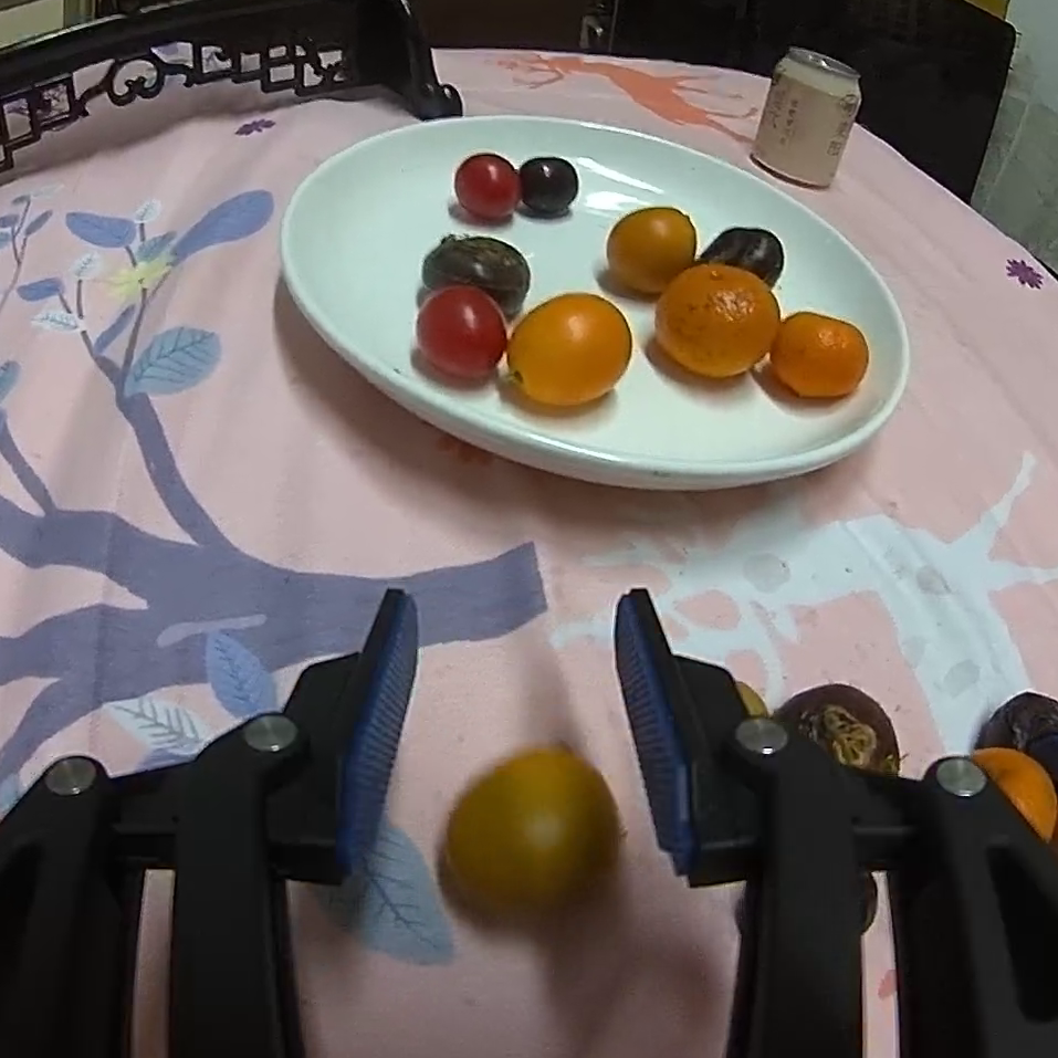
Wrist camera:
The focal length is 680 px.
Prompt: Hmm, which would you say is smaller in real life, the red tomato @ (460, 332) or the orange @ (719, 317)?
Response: The red tomato.

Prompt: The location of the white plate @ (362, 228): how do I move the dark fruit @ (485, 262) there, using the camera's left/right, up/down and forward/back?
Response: Left: 5.5cm / up: 2.8cm / forward: 4.3cm.

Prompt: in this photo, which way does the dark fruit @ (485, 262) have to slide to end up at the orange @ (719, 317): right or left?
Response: Right.

